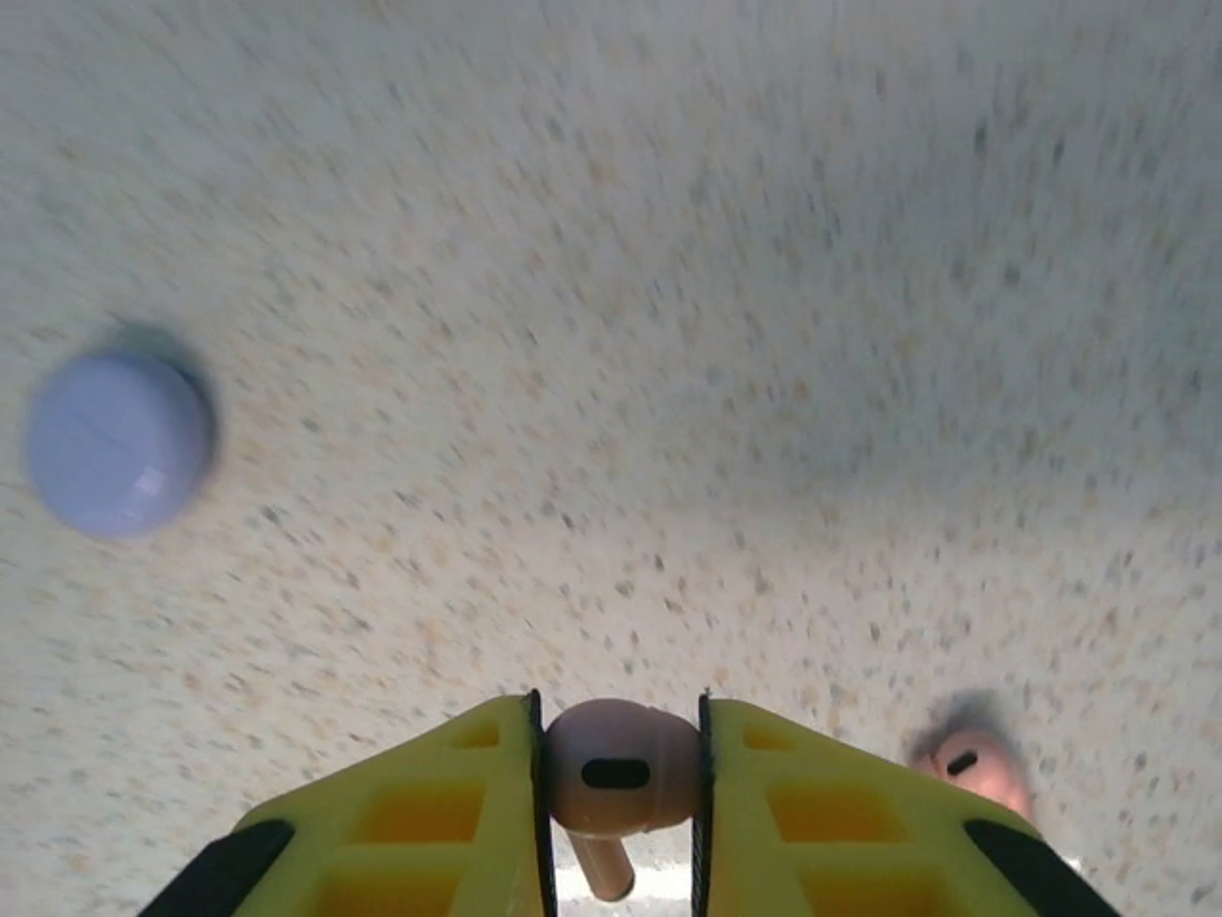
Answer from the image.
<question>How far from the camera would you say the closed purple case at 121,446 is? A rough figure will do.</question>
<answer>185 mm</answer>
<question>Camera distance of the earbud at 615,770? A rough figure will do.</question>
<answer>79 mm</answer>
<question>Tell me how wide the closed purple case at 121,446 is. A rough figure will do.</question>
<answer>48 mm</answer>
